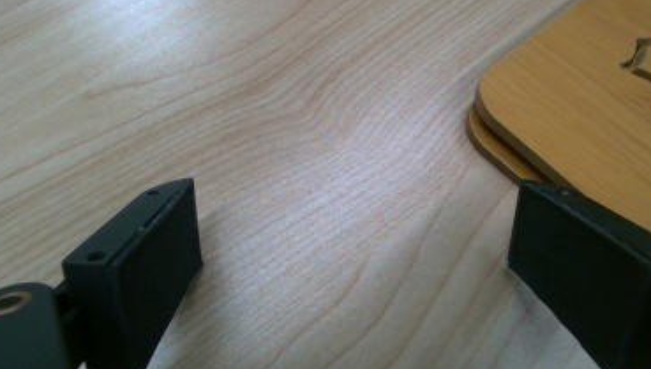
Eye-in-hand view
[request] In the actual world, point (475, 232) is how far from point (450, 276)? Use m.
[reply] around 0.015 m
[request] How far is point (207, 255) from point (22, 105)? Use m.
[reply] around 0.079 m
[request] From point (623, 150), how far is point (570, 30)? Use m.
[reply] around 0.047 m
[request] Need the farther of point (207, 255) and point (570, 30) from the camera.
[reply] point (570, 30)
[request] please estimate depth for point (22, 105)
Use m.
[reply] around 0.117 m
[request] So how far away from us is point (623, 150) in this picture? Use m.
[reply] around 0.110 m
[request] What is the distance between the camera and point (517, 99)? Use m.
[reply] around 0.115 m
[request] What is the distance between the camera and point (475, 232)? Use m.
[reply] around 0.106 m
